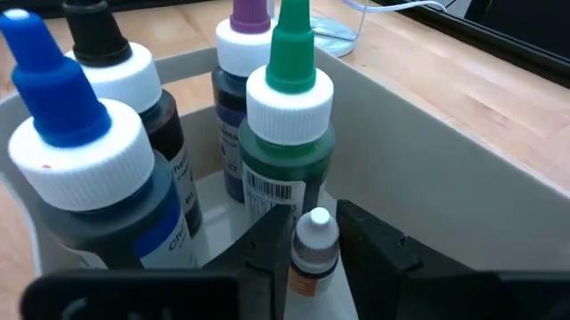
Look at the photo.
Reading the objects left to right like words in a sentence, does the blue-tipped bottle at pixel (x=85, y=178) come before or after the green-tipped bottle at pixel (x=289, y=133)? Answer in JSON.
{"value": "before"}
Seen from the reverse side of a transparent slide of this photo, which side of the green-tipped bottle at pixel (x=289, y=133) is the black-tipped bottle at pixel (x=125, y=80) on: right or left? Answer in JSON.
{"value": "right"}
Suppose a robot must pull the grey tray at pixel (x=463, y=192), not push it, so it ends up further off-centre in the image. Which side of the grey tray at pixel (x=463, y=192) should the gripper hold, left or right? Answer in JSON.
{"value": "right"}
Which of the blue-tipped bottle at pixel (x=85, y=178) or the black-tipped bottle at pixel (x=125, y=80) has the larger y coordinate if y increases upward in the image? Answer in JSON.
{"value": "the black-tipped bottle"}
